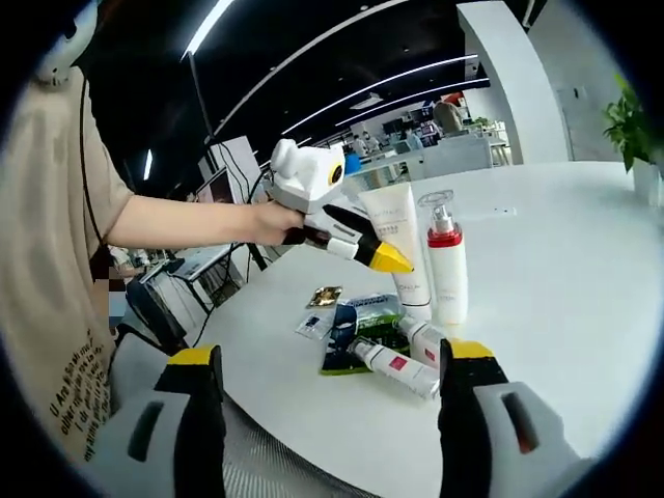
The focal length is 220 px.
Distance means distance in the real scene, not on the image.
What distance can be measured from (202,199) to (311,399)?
87.7 centimetres

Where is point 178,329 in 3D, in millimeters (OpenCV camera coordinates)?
(-1575, 846, 1761)

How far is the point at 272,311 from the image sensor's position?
17.72 inches

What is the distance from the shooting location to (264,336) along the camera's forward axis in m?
0.38

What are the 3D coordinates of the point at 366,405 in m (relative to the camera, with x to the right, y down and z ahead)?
(0.040, 0.171, 0.191)

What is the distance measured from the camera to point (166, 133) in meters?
0.57

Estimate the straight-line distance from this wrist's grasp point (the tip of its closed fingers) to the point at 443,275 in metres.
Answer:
0.14

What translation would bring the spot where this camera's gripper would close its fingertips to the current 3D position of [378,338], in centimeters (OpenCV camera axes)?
(5.3, 6.7, 14.6)

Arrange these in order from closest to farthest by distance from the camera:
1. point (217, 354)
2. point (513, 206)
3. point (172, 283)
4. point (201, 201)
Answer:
point (217, 354) < point (513, 206) < point (201, 201) < point (172, 283)

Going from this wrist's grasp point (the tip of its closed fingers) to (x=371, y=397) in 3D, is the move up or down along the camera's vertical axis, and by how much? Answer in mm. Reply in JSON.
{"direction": "down", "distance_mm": 111}

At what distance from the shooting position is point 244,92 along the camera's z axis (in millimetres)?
2695

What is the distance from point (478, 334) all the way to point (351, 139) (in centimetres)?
597.3

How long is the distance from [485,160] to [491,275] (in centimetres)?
95.2

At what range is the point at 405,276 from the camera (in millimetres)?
246

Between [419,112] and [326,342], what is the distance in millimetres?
5290

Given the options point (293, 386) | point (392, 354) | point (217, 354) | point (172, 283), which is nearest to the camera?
point (217, 354)

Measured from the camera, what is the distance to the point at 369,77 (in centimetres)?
337.9

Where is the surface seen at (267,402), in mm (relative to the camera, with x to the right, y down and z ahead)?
(-85, 208, 233)

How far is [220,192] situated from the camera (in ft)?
2.28

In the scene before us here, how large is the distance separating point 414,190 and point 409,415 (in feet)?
2.99

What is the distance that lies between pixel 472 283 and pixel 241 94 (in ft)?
12.86

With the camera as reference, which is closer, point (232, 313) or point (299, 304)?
point (299, 304)

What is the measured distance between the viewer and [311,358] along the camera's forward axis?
28.9 cm

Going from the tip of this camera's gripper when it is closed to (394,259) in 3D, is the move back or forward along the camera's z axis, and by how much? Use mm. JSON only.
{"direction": "forward", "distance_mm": 98}

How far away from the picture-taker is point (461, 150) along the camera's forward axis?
3.151 ft

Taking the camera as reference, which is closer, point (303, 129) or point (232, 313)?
point (232, 313)

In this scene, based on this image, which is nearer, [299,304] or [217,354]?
[217,354]
